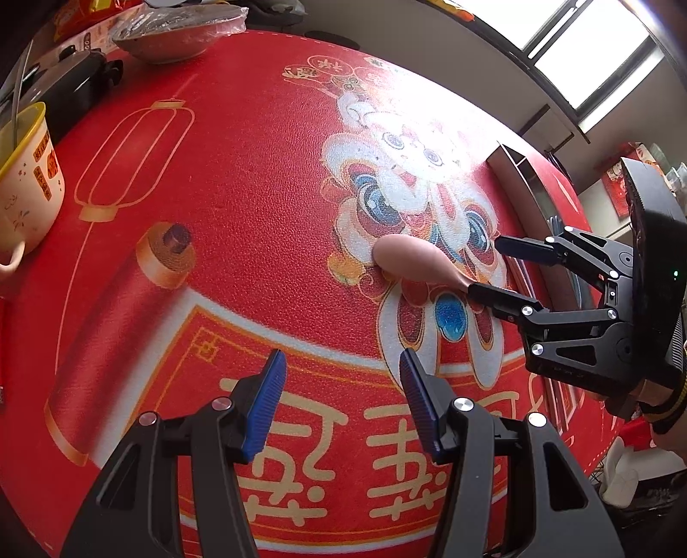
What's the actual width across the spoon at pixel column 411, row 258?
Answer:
Around 30 millimeters
